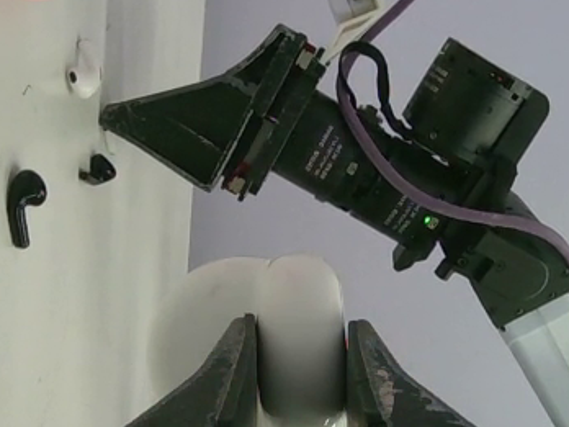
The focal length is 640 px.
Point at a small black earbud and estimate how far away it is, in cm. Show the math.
Position in the image: (28, 190)
Opposite edges: (26, 170), (26, 247)
Span in the image = 247 - 170 = 77 px
Physical span ~ 3.2 cm
Depth = focal length * physical span / span in the image = 640 * 3.2 / 77 = 26.6 cm
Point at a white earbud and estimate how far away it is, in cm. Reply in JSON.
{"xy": [85, 74], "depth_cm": 32.3}
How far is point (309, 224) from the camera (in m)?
0.844
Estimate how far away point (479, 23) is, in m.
0.824
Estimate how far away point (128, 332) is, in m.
0.492
